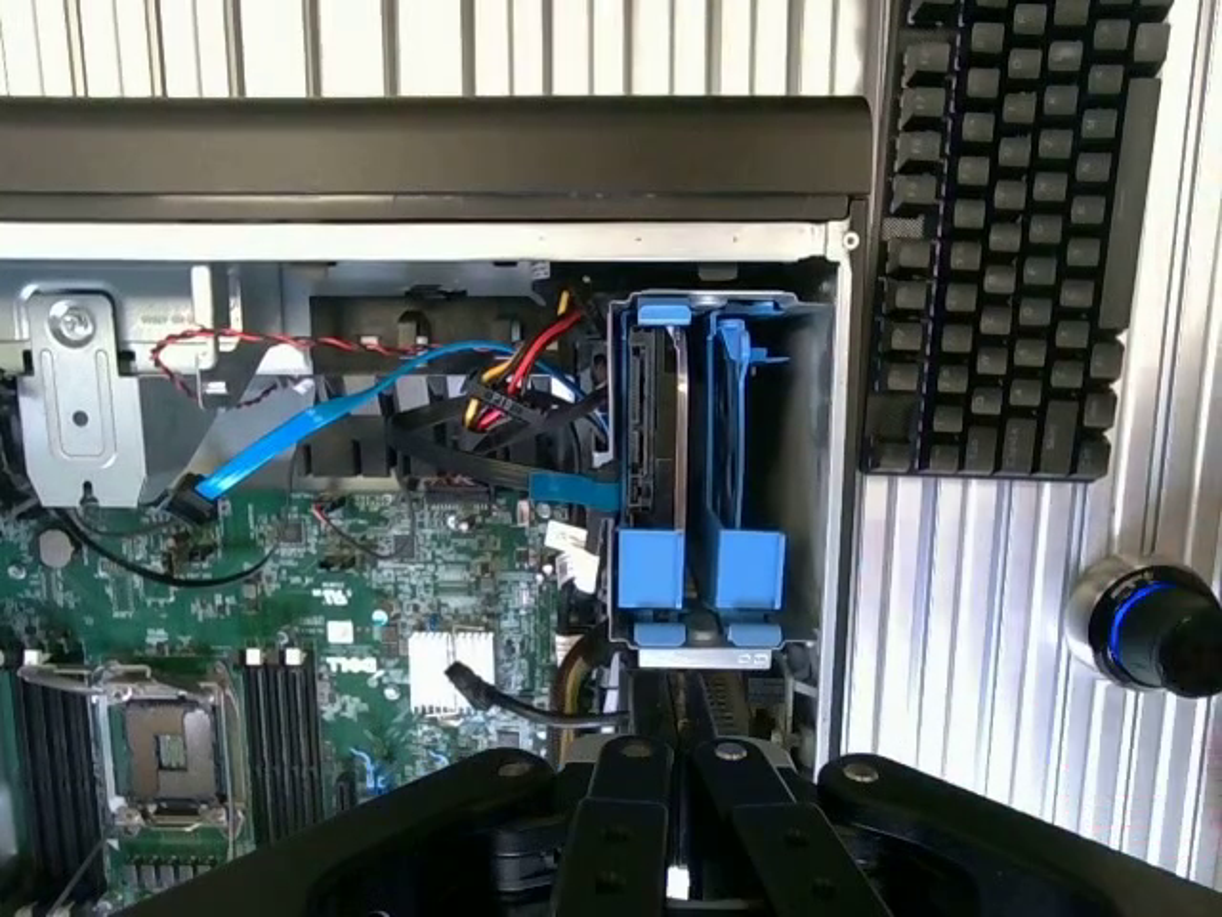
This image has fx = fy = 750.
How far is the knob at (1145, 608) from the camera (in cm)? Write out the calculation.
Physical size ≈ 6.3 cm
Edges: (1145, 564), (1145, 690)
Size in the image = 690 - 564 = 126 px
Distance from the camera = focal length * physical size / size in the image = 750 * 6.3 / 126 = 37.5 cm
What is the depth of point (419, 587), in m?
0.385
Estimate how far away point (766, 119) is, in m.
0.209
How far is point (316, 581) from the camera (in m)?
0.386
